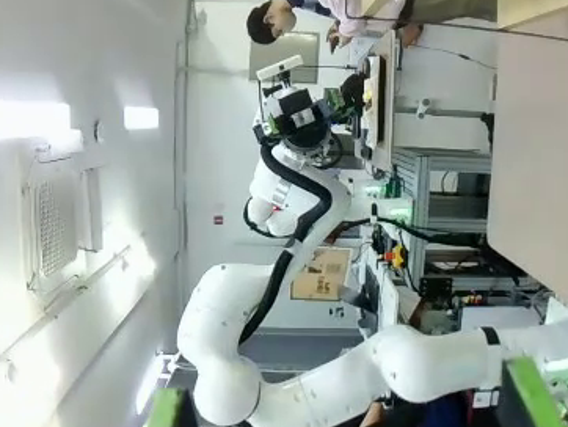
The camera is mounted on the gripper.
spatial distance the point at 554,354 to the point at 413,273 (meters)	1.51
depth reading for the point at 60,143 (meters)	3.11
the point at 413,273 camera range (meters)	2.42
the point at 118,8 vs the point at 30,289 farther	point at 118,8
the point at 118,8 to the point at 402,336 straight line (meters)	3.61
